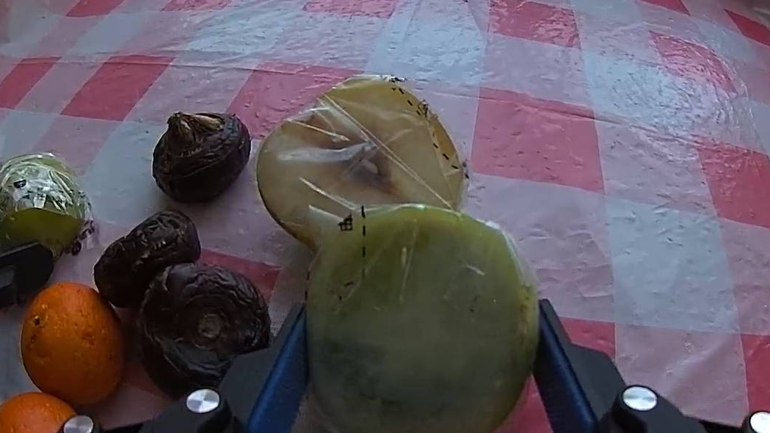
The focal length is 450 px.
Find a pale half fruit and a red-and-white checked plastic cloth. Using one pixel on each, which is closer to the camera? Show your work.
Pale half fruit: at (370, 144), depth ≈ 13.9 cm
Red-and-white checked plastic cloth: at (716, 97), depth ≈ 23.0 cm
Depths: 13.9 < 23.0
Answer: pale half fruit
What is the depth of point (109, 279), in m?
0.109
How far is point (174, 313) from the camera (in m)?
0.105
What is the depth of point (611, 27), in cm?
26.8
